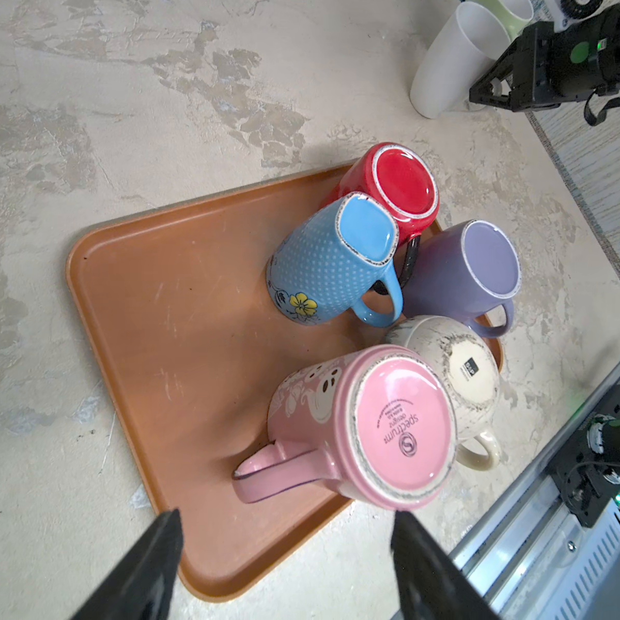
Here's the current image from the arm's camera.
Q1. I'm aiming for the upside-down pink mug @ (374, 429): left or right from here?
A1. I'm going with right.

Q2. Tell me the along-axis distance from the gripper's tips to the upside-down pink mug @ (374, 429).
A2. Around 80 millimeters forward.

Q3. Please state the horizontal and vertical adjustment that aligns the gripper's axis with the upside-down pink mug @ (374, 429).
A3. The gripper should go 51 millimeters right and 59 millimeters down.

